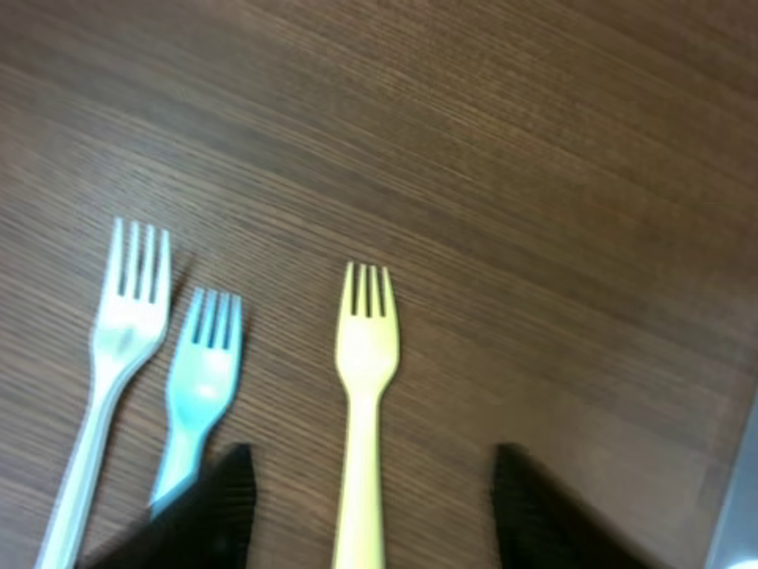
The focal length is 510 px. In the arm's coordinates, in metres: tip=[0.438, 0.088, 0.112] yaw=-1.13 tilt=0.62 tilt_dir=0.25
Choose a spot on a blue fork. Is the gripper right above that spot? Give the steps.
Blue fork: at (207, 354)
Spot straight below the gripper: (336, 408)
Gap right in the picture ~ -0.054 m
Gap up in the picture ~ 0.022 m
Picture right, in the arm's axes = (cos(yaw), sin(yaw)) = (cos(-1.13), sin(-1.13)) = (0.427, -0.904)
Picture up, in the arm's axes = (-sin(yaw), cos(yaw)) = (0.904, 0.427)
Move = gap right * picture right + gap up * picture up = -0.054 * (0.427, -0.904) + 0.022 * (0.904, 0.427) = (-0.003, 0.058) m
Target = tip + move = (0.438, 0.088) + (-0.003, 0.058) = (0.435, 0.146) m
Distance to move = sqrt((-0.003)**2 + 0.058**2) = 0.058 m
Lined up (within 0.02 m)? 0.058 >= 0.02, so no
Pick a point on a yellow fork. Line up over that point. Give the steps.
Yellow fork: at (368, 321)
Spot straight below the gripper: (336, 408)
Gap right in the picture ~ 0.013 m
Gap up in the picture ~ 0.037 m
Picture right, in the arm's axes = (cos(yaw), sin(yaw)) = (cos(-1.13), sin(-1.13)) = (0.427, -0.904)
Picture up, in the arm's axes = (-sin(yaw), cos(yaw)) = (0.904, 0.427)
Move = gap right * picture right + gap up * picture up = 0.013 * (0.427, -0.904) + 0.037 * (0.904, 0.427) = (0.039, 0.004) m
Target = tip + move = (0.438, 0.088) + (0.039, 0.004) = (0.477, 0.092) m
Distance to move = sqrt(0.039**2 + 0.004**2) = 0.039 m
Already lined up (within 0.02 m)? 0.039 >= 0.02, so no
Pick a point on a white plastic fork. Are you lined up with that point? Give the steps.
White plastic fork: at (130, 326)
Spot straight below the gripper: (336, 408)
Gap right in the picture ~ -0.085 m
Gap up in the picture ~ 0.033 m
Picture right, in the arm's axes = (cos(yaw), sin(yaw)) = (cos(-1.13), sin(-1.13)) = (0.427, -0.904)
Picture up, in the arm's axes = (-sin(yaw), cos(yaw)) = (0.904, 0.427)
Move = gap right * picture right + gap up * picture up = -0.085 * (0.427, -0.904) + 0.033 * (0.904, 0.427) = (-0.006, 0.091) m
Target = tip + move = (0.438, 0.088) + (-0.006, 0.091) = (0.432, 0.179) m
Distance to move = sqrt((-0.006)**2 + 0.091**2) = 0.091 m
Lined up (within 0.02 m)? 0.091 >= 0.02, so no
